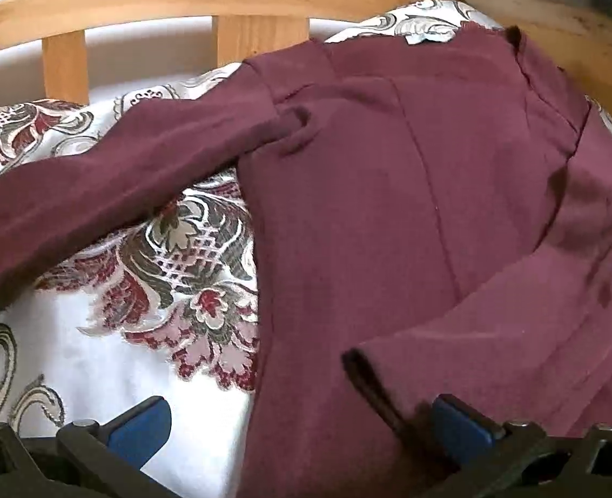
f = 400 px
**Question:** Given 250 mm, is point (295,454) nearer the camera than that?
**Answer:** yes

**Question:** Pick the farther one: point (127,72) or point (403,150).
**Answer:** point (127,72)

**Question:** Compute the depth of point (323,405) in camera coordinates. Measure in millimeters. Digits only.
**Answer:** 143

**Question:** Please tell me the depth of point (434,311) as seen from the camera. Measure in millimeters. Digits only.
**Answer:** 190

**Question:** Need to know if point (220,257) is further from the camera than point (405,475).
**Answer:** yes

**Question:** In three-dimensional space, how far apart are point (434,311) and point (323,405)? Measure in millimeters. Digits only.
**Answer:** 79

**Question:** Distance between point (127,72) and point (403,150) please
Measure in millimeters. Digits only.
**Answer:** 309

